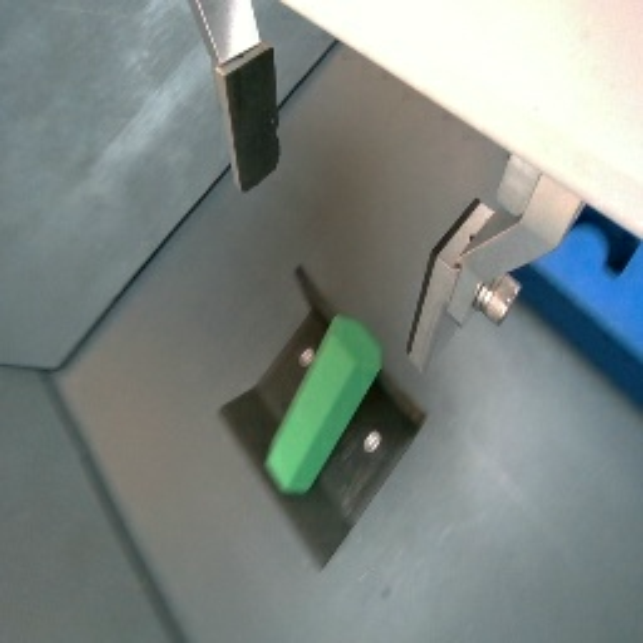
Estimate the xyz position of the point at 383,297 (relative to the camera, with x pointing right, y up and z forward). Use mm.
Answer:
(61, 16, 348)

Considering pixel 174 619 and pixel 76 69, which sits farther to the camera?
pixel 76 69

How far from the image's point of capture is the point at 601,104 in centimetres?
6.5

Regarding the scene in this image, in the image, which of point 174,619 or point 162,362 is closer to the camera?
point 174,619

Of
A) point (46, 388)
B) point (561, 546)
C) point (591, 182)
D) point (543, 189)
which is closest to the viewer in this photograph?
point (591, 182)

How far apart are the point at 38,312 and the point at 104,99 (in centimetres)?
16.3

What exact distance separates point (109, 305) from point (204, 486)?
0.561 ft

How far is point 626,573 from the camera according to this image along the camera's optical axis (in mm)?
272

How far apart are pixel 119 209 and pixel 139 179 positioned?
0.03 m

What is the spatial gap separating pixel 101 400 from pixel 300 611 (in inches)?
9.24

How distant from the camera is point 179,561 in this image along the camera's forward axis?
32.7 cm

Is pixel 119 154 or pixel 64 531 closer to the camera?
pixel 64 531

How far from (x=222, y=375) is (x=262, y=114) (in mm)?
239

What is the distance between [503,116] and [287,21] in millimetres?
381

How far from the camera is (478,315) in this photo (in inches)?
12.97

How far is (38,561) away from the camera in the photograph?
0.30 m

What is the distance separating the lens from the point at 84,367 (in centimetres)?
38.6

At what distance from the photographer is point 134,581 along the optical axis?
0.32m

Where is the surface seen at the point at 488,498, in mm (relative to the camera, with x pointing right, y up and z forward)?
(133, -101, 297)

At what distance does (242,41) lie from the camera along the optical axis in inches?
5.38

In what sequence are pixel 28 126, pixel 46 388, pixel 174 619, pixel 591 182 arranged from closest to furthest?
pixel 591 182 < pixel 174 619 < pixel 28 126 < pixel 46 388

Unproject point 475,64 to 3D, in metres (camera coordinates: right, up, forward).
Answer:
(0.031, 0.037, 0.075)

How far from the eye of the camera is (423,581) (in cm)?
29.2
